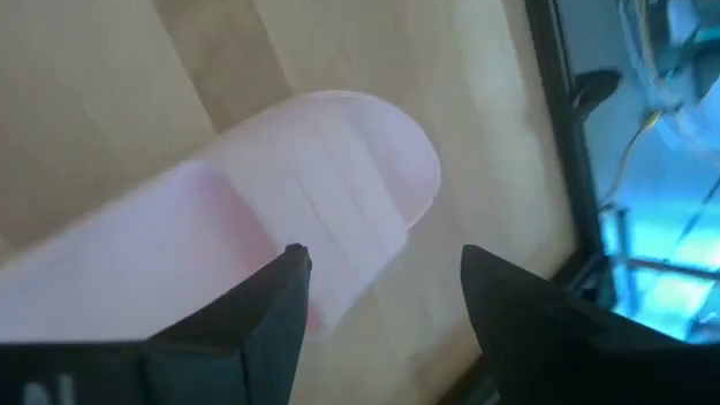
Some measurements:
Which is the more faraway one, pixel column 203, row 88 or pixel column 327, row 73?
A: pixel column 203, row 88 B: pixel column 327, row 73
B: pixel column 327, row 73
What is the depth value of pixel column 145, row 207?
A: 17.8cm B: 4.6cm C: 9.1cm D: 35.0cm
A: 17.8cm
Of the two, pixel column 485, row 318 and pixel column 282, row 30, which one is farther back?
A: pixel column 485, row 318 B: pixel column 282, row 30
B: pixel column 282, row 30
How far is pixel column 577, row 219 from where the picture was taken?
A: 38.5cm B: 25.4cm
A: 38.5cm
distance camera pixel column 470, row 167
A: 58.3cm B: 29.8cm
B: 29.8cm
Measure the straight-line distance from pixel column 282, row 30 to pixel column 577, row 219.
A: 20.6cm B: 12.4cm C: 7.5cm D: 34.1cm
D: 34.1cm
